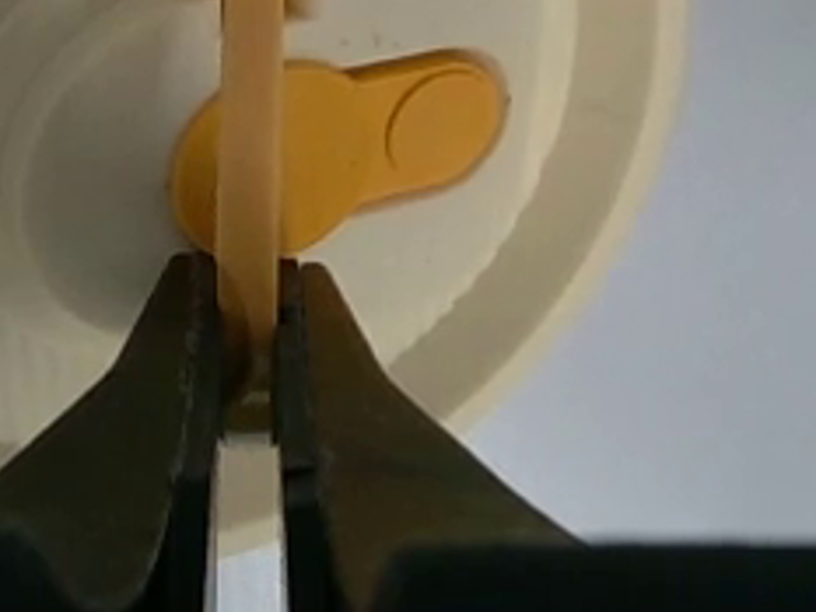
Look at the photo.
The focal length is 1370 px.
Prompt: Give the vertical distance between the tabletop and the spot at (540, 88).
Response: Its height is 0.064 m.

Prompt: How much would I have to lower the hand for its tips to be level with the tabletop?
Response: The drop is 0.073 m.

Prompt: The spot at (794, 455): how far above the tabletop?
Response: It's 0.000 m up.

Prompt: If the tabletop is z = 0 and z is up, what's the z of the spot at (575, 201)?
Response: Its height is 0.065 m.

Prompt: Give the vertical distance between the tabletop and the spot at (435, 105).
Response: It's 0.070 m up.

